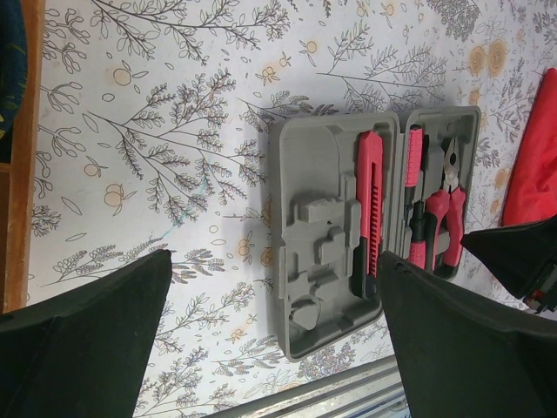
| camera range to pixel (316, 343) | 302 millimeters |
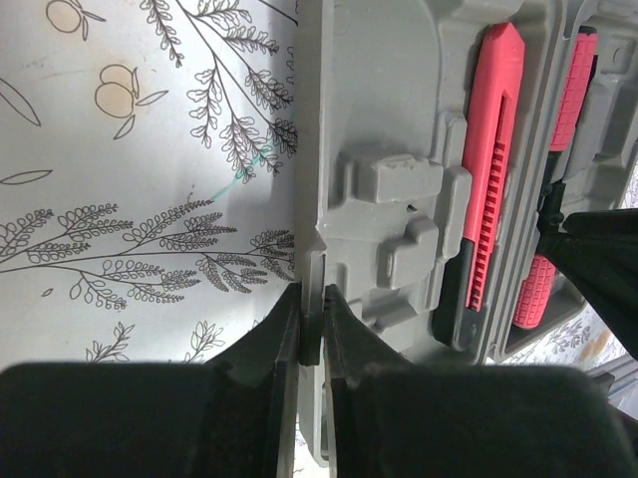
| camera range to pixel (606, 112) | 223 millimeters |
